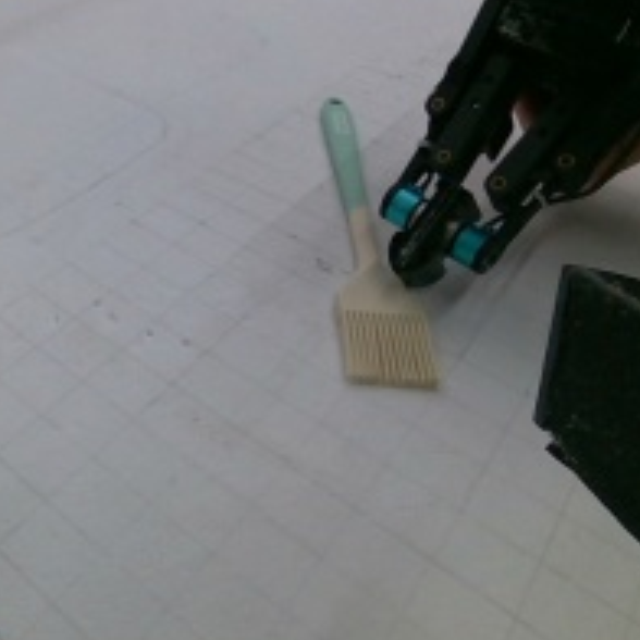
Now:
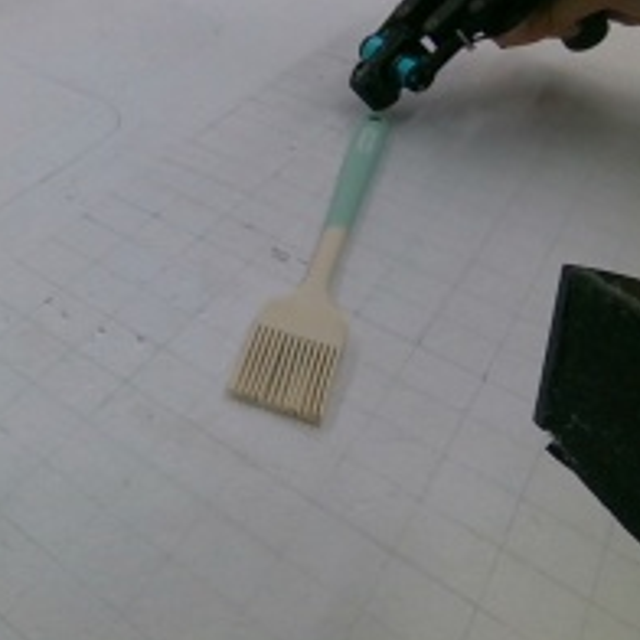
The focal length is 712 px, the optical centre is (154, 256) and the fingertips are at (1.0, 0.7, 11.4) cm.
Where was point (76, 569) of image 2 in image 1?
[124, 562]
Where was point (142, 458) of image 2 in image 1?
[187, 458]
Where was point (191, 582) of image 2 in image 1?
[234, 580]
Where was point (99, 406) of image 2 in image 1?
[147, 406]
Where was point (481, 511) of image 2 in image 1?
[522, 525]
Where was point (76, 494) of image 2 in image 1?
[124, 490]
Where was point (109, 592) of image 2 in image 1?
[155, 585]
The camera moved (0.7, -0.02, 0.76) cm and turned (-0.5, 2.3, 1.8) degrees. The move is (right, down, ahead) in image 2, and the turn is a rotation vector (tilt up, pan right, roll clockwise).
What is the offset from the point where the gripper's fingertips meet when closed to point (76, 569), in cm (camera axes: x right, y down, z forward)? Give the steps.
Same point in image 1: (124, 562)
Lens distortion: small
Corrected for the turn = (124, 562) rotated by (0.5, -2.3, -1.8) degrees = (105, 557)
Parallax in x = 105 - 76 = 29 px
Pixels from centre = 105 - 154 = -49 px
Depth = (focal length * move right - pixels from centre * move ahead) / parallax = (712 * 0.7 - (-49) * 0.76) / 29 = (498.4 - (-37.24)) / 29 = 535.64 / 29 = 18.5 cm
Right of the camera = (x - centre x) * depth / focal length = (76 - 154) * 18.5 / 712 = -2.0 cm
Down from the camera = (y - centre y) * depth / focal length = (569 - 256) * 18.5 / 712 = 8.1 cm
Offset = (right, down, depth) - fingertips = (-2.0, 8.1, 18.5) - (1.0, 0.7, 11.4) = (-3.0, 7.4, 7.1) cm
Would the fingertips close on that exact spot? no
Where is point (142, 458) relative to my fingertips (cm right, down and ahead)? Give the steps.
Same point in image 1: (187, 458)
Lens distortion: small
Corrected for the turn = (187, 458) rotated by (0.5, -2.3, -1.8) degrees = (165, 450)
Parallax in x = 165 - 142 = 23 px
Pixels from centre = 165 - 154 = 11 px
Depth = (focal length * move right - pixels from centre * move ahead) / parallax = (712 * 0.7 - 11 * 0.76) / 23 = (498.4 - 8.36) / 23 = 490.04 / 23 = 21.3 cm
Right of the camera = (x - centre x) * depth / focal length = (142 - 154) * 21.3 / 712 = -0.4 cm
Down from the camera = (y - centre y) * depth / focal length = (458 - 256) * 21.3 / 712 = 6.0 cm
Offset = (right, down, depth) - fingertips = (-0.4, 6.0, 21.3) - (1.0, 0.7, 11.4) = (-1.4, 5.3, 9.9) cm
Would the fingertips close on that exact spot? no
